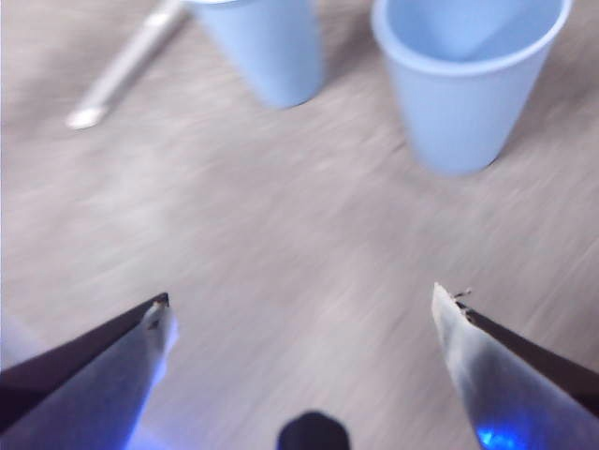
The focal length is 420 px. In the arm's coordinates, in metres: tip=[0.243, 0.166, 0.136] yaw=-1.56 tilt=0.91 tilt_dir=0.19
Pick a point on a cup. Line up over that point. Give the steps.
Cup: pixel (468, 76)
Going straight down, the gripper lands at: (355, 375)
Offset right in the image ≈ 0.068 m
Offset up in the image ≈ 0.101 m
Image right, in the arm's axes = (cos(yaw), sin(yaw)) = (cos(-1.56), sin(-1.56)) = (0.011, -1.000)
Image up, in the arm's axes = (-sin(yaw), cos(yaw)) = (1.000, 0.011)
Move = offset right × image right + offset up × image up = 0.068 × (0.011, -1.000) + 0.101 × (1.000, 0.011) = (0.102, -0.067) m
Target = tip + move = (0.243, 0.166) + (0.102, -0.067) = (0.345, 0.099) m
Length of the move = √(0.102² + (-0.067)²) = 0.122 m
Already lined up (within 0.02 m)? 0.122 ≥ 0.02, so no
